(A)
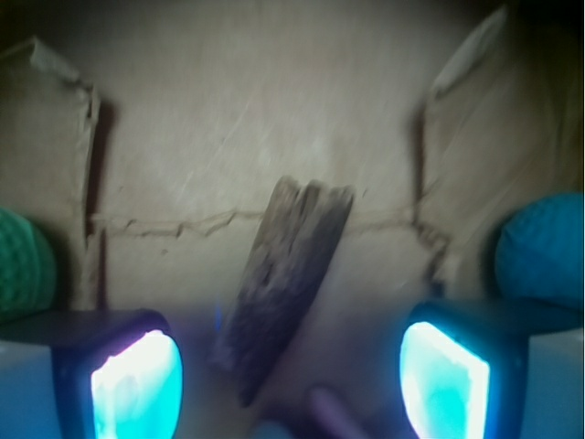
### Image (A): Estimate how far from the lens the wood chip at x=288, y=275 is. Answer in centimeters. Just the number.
8.9

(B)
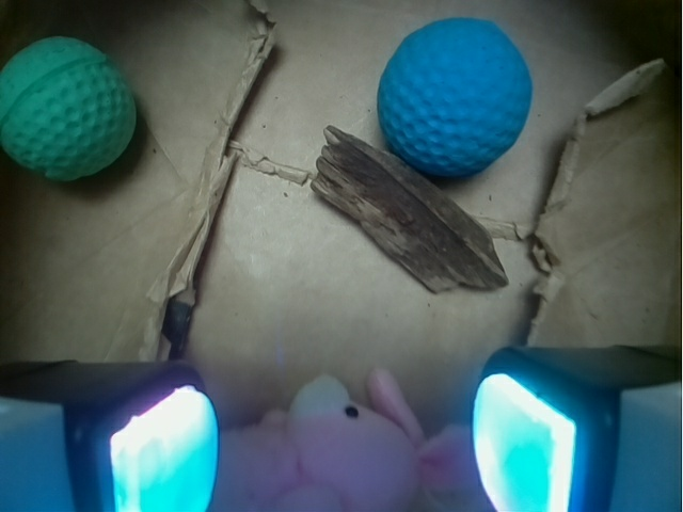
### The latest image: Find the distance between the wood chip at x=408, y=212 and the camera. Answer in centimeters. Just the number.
10.1

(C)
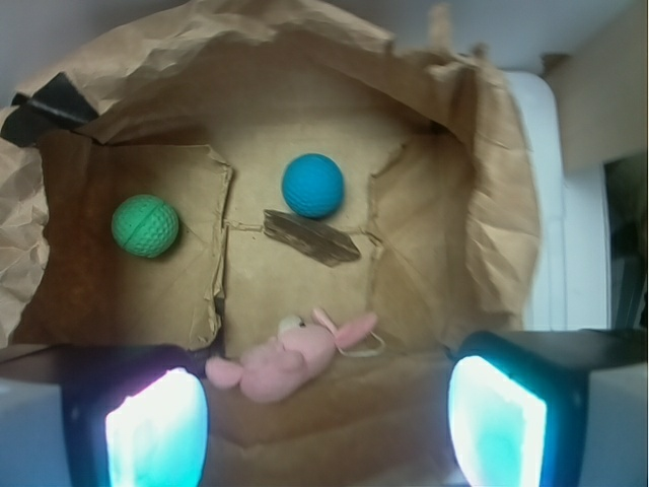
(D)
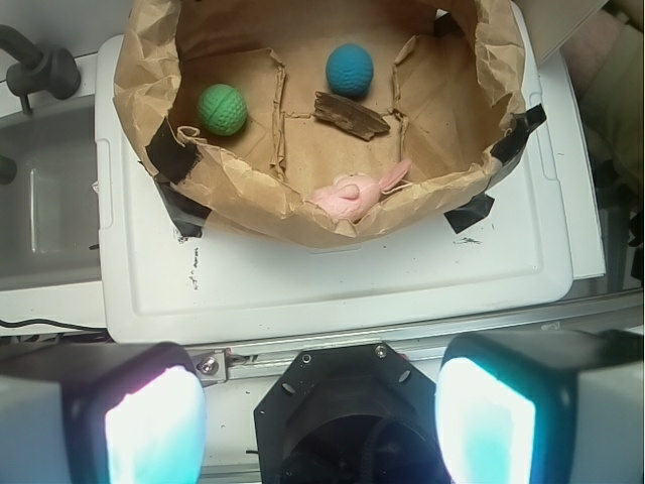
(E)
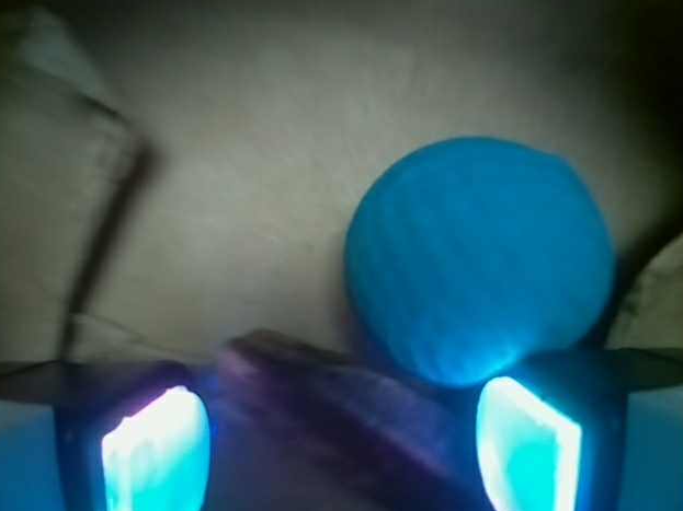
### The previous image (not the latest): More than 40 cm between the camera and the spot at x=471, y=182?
No

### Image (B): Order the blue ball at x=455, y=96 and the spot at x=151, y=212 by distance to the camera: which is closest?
blue ball at x=455, y=96

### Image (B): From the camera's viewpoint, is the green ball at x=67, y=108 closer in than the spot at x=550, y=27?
Yes

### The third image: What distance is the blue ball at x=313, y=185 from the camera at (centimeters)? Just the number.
20.1

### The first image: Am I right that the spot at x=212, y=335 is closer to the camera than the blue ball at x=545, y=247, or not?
No

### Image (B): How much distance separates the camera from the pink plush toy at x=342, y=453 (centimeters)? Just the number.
8.5

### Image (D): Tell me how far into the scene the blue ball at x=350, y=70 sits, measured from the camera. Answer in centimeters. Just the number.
26.2

